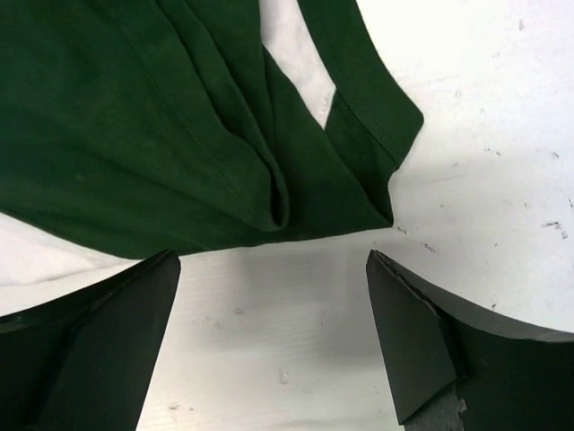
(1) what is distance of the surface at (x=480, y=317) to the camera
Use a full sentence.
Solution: The distance from the camera to the surface at (x=480, y=317) is 8 centimetres.
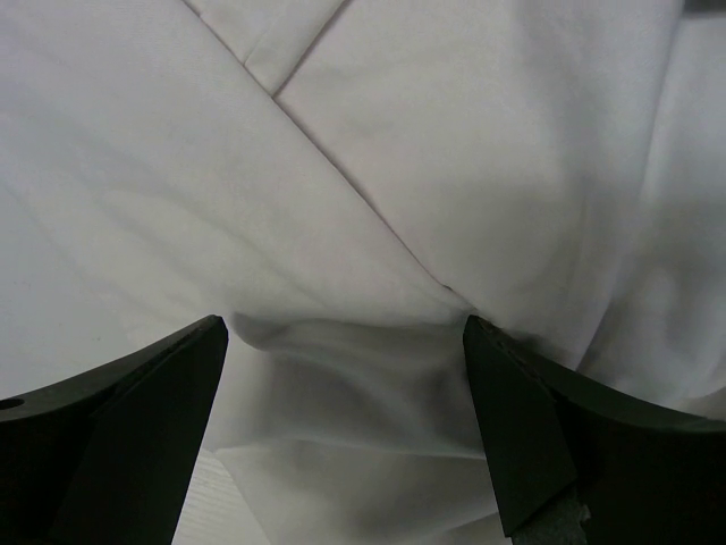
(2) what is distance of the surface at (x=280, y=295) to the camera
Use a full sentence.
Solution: The distance from the camera to the surface at (x=280, y=295) is 16 centimetres.
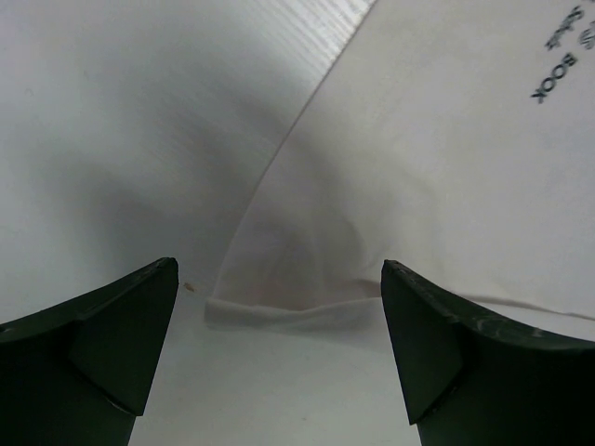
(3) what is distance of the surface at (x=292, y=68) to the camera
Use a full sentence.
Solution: The distance from the camera to the surface at (x=292, y=68) is 15 centimetres.
